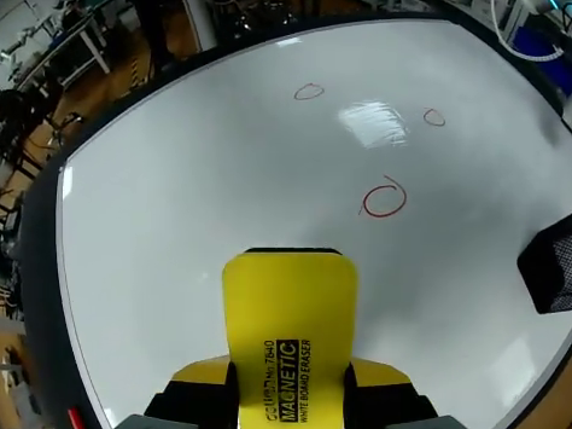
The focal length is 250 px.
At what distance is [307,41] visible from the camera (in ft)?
1.10

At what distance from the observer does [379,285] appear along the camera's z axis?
0.606ft

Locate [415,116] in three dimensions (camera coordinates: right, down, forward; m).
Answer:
(0.147, -0.118, 0.252)

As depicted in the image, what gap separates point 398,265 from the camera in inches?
7.46

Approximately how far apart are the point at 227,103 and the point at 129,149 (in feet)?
0.46

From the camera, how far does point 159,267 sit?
211 millimetres

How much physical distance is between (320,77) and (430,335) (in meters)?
0.31

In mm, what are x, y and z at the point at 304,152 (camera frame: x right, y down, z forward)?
(18, -60, 242)

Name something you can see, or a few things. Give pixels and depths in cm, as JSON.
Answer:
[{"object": "eraser", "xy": [287, 354], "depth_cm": 8.1}, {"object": "red circles", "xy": [384, 199], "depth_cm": 21.4}]

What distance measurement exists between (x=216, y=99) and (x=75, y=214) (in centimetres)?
24.0

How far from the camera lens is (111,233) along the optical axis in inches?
9.18

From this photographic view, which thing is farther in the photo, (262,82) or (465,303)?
(262,82)

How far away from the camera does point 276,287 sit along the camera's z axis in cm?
8.4

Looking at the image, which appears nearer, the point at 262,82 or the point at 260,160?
the point at 260,160

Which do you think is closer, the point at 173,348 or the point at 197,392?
the point at 197,392

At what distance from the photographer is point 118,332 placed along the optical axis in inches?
7.43

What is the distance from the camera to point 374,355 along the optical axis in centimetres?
16.3

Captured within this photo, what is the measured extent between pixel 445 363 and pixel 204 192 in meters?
0.27
